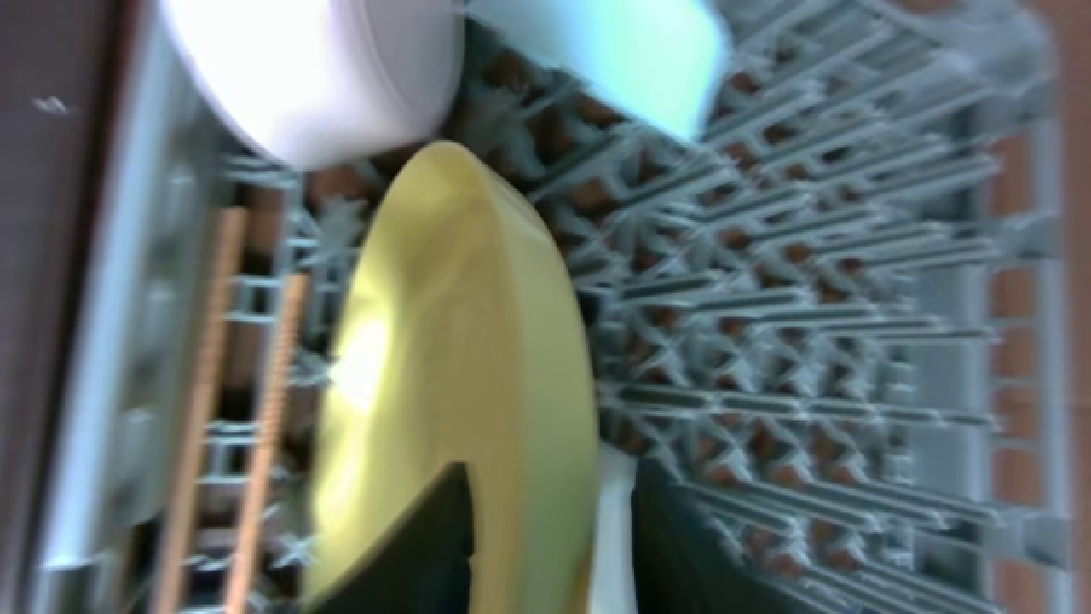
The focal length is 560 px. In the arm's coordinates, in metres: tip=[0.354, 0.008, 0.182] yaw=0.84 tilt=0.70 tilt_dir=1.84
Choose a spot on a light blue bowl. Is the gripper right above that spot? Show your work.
Light blue bowl: at (597, 52)
Spot straight below the gripper: (377, 428)
Offset right in the picture: about 0.060 m
Offset up in the picture: about 0.148 m
Picture right, in the arm's axes = (cos(yaw), sin(yaw)) = (cos(0.84), sin(0.84)) = (0.667, 0.745)
Picture up, in the arm's axes = (-sin(yaw), cos(yaw)) = (-0.745, 0.667)
Move = offset right * picture right + offset up * picture up = 0.060 * (0.667, 0.745) + 0.148 * (-0.745, 0.667) = (-0.070, 0.143) m
New position = tip + move = (0.354, 0.008) + (-0.070, 0.143) = (0.284, 0.151) m
Distance to move = sqrt((-0.070)^2 + 0.143^2) = 0.159 m
Lined up (within 0.02 m)? 0.159 >= 0.02, so no
